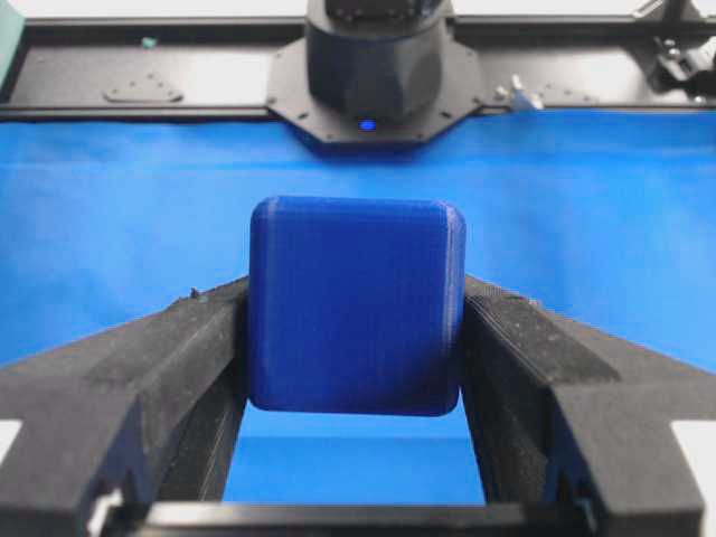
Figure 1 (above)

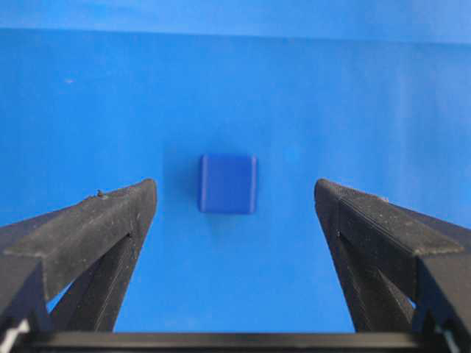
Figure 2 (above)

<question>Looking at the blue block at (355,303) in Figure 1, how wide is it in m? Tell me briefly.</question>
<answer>Measured across, the blue block at (355,303) in Figure 1 comes to 0.042 metres.</answer>
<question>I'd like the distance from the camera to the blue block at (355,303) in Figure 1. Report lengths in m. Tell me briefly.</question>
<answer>The blue block at (355,303) in Figure 1 sits 0.137 metres from the camera.</answer>
